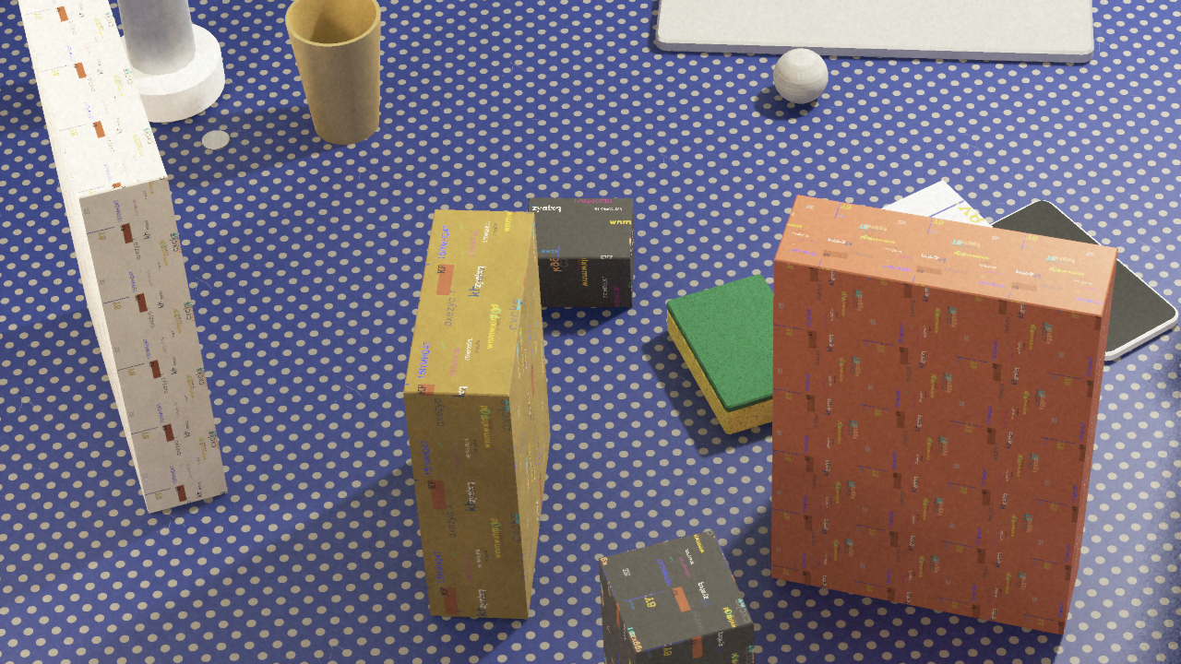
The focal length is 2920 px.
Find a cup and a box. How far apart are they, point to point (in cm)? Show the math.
Cup: at (339, 65), depth ≈ 212.2 cm
Box: at (585, 251), depth ≈ 202.6 cm
Offset across the image ≈ 22.6 cm
Depth offset = 212.2 - 202.6 = 9.6 cm
Total distance = √(offset across the image² + depth offset²) = √(22.6² + 9.6²) = 24.6 cm
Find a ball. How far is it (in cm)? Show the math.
Position in the image: (800, 76)
Edge pixels: (773, 76), (828, 76)
Apparent size = 828 - 773 = 55 px
Real size ≈ 4.1 cm
Distance from the camera = focal length × real size / apparent size = 2920 × 4.1 / 55 = 217.7 cm
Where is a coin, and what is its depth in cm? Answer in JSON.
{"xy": [215, 140], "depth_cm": 219.4}
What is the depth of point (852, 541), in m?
1.829
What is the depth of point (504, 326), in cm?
175.2
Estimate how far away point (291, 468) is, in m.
1.960
